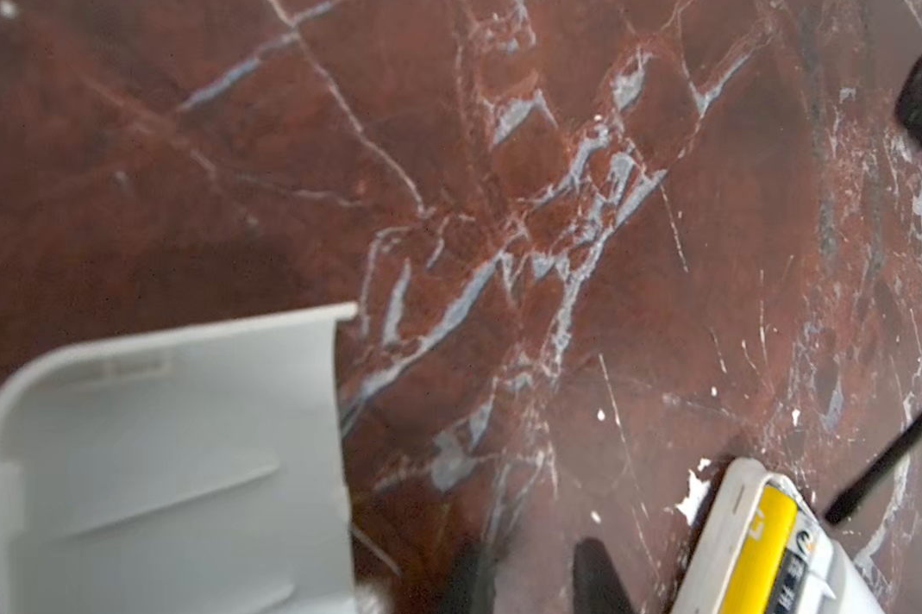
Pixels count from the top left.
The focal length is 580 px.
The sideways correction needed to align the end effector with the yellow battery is 0.05 m right.
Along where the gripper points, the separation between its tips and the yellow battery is 0.02 m.
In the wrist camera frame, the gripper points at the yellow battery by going down.
